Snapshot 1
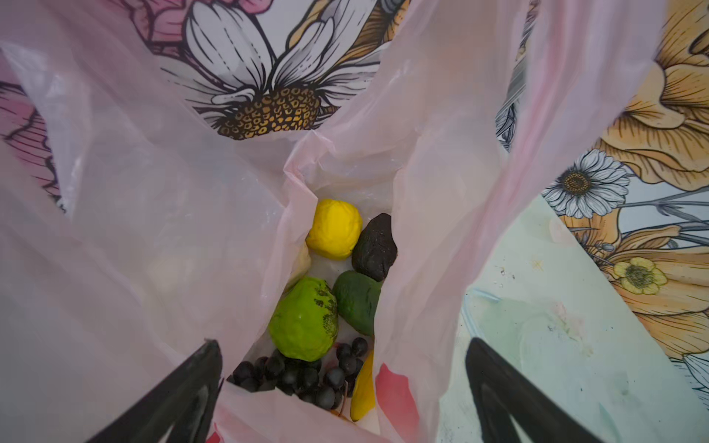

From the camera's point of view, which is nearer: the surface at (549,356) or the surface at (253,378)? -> the surface at (253,378)
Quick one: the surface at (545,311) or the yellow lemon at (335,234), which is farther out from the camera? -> the surface at (545,311)
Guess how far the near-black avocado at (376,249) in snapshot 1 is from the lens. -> 309 mm
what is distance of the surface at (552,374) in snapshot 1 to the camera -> 345 mm
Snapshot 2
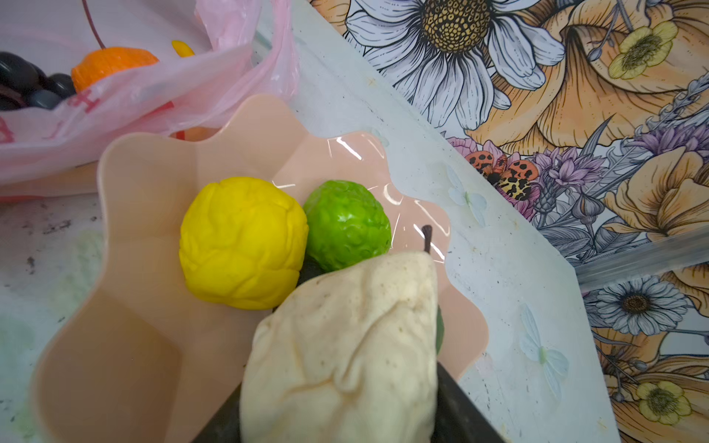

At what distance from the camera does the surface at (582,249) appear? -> 551 mm
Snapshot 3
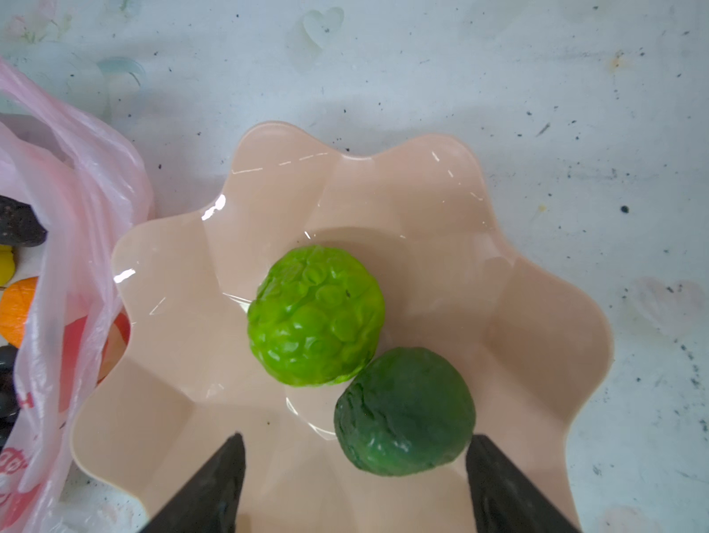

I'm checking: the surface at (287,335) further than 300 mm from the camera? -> no
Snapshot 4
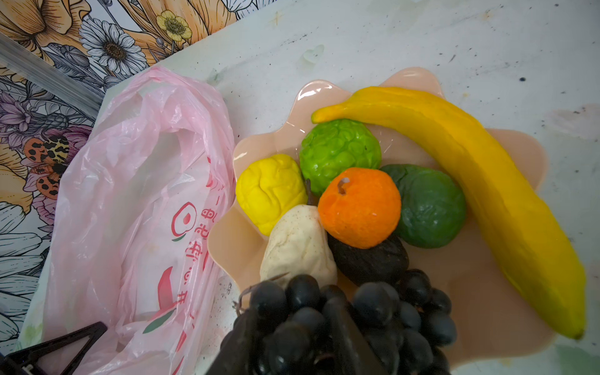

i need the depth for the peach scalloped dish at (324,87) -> 213 mm
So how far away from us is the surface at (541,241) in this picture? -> 105 mm
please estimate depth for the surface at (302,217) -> 159 mm
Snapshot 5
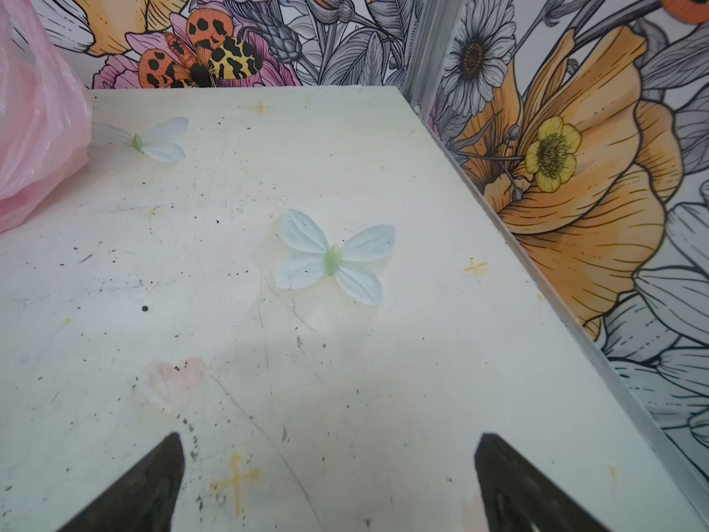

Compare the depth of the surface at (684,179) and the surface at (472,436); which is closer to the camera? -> the surface at (472,436)
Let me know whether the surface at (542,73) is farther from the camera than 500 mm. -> no
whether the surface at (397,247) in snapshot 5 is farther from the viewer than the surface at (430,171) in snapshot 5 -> no
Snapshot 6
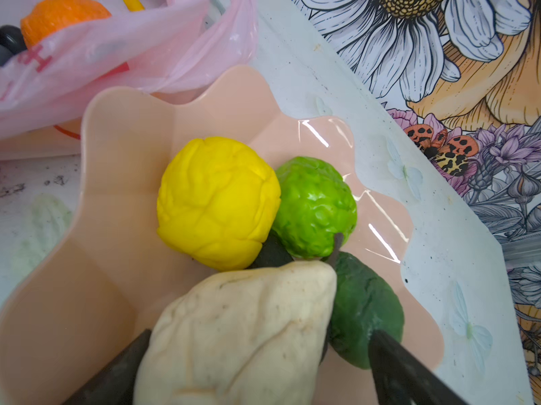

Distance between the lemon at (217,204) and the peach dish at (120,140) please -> 57 mm
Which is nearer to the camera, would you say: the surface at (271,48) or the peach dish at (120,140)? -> the peach dish at (120,140)
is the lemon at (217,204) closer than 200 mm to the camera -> yes
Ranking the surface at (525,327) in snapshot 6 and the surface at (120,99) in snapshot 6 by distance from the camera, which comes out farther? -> the surface at (525,327) in snapshot 6
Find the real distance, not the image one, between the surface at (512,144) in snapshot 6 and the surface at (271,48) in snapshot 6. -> 461 mm
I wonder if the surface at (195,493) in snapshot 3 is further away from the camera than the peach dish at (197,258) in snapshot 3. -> no
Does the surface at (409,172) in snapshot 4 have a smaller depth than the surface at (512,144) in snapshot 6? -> yes
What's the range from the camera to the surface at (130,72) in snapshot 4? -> 539 mm
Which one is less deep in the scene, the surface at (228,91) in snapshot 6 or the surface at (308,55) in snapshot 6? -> the surface at (228,91) in snapshot 6
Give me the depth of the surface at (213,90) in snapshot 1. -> 175 mm
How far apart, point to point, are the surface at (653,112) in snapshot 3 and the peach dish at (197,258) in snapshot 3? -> 298 mm
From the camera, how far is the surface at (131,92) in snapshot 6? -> 113 mm
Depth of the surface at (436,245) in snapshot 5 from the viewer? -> 275 mm
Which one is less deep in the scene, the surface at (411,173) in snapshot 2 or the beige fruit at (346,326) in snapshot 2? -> the beige fruit at (346,326) in snapshot 2
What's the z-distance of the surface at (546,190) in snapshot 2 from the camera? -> 502 mm
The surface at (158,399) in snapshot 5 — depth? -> 163 mm
